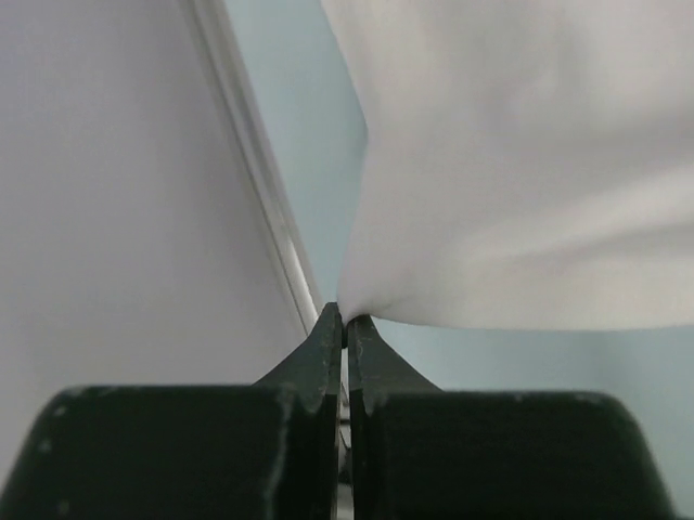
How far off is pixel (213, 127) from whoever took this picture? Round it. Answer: roughly 0.32 m
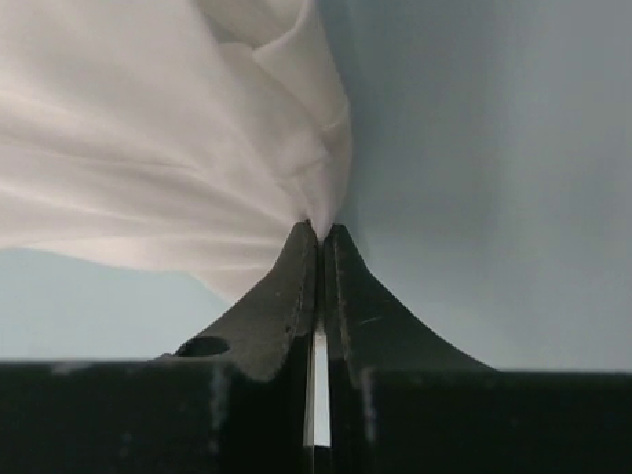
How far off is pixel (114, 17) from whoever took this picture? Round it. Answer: roughly 0.14 m
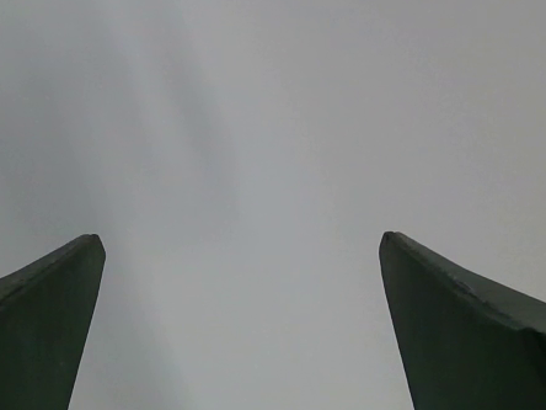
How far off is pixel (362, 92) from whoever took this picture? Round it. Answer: roughly 0.34 m
